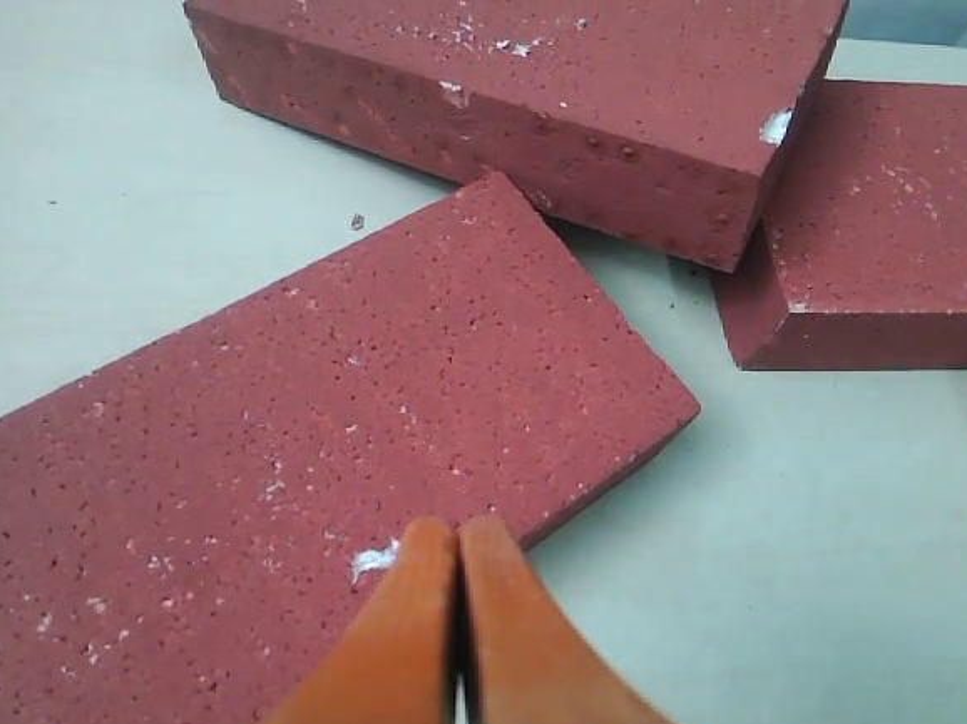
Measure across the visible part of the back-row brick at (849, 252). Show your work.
Physical span ≈ 13.0 cm
Opposite edges: (849, 82), (849, 370)
Span in the image = 370 - 82 = 288 px
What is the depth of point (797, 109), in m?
0.292
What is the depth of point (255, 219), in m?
0.354
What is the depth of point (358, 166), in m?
0.375
